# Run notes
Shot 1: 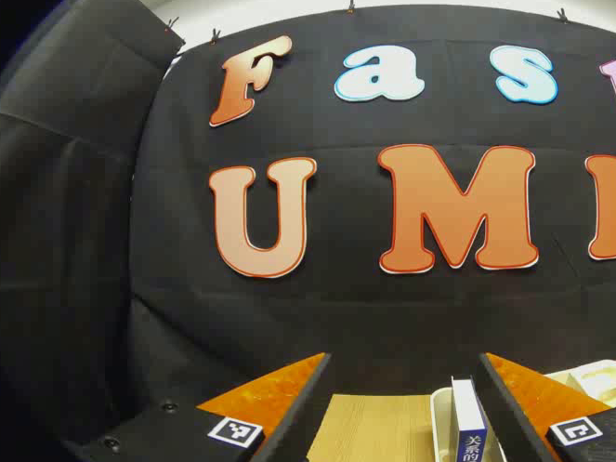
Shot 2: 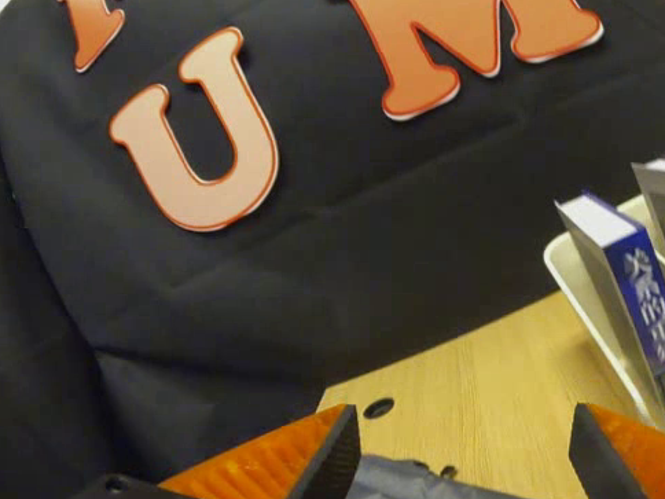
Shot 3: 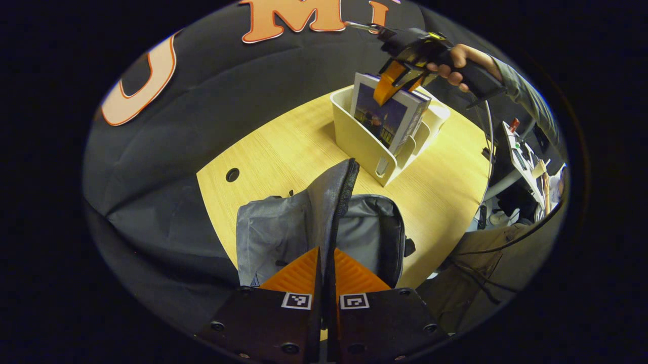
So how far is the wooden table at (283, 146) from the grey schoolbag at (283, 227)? 30.4 cm
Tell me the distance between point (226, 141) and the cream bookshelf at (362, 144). 47.2 cm
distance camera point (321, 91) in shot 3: 58.7 cm
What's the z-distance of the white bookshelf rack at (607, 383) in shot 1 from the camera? 23.5 cm
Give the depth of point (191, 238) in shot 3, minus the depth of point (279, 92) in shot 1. -29.4 cm
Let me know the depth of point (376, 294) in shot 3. 6.4 cm
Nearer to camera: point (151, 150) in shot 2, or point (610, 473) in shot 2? point (610, 473) in shot 2
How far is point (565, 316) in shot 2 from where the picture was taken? 59.8 cm
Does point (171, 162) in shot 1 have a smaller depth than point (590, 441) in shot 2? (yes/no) no
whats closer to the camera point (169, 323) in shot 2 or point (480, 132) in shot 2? point (480, 132) in shot 2
